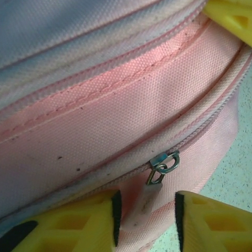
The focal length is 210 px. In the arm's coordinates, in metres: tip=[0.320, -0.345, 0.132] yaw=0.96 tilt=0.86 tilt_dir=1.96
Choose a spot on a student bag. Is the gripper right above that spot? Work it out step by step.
Student bag: at (108, 121)
Spot straight below the gripper: (147, 200)
Error right in the picture ~ -0.028 m
Error up in the picture ~ 0.029 m
Picture right, in the arm's axes = (cos(yaw), sin(yaw)) = (cos(0.96), sin(0.96)) = (0.574, 0.819)
Picture up, in the arm's axes = (-sin(yaw), cos(yaw)) = (-0.819, 0.574)
Move = error right * picture right + error up * picture up = -0.028 * (0.574, 0.819) + 0.029 * (-0.819, 0.574) = (-0.040, -0.006) m
New position = tip + move = (0.320, -0.345) + (-0.040, -0.006) = (0.280, -0.351) m
Length of the move = sqrt((-0.040)**2 + (-0.006)**2) = 0.040 m
Lined up (within 0.02 m)? 0.040 >= 0.02, so no
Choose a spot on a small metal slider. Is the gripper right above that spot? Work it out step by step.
Small metal slider: at (164, 162)
Spot straight below the gripper: (147, 200)
Error right in the picture ~ -0.003 m
Error up in the picture ~ 0.016 m
Picture right, in the arm's axes = (cos(yaw), sin(yaw)) = (cos(0.96), sin(0.96)) = (0.574, 0.819)
Picture up, in the arm's axes = (-sin(yaw), cos(yaw)) = (-0.819, 0.574)
Move = error right * picture right + error up * picture up = -0.003 * (0.574, 0.819) + 0.016 * (-0.819, 0.574) = (-0.015, 0.007) m
New position = tip + move = (0.320, -0.345) + (-0.015, 0.007) = (0.305, -0.338) m
Length of the move = sqrt((-0.015)**2 + 0.007**2) = 0.017 m
Lined up (within 0.02 m)? 0.017 < 0.02, so yes
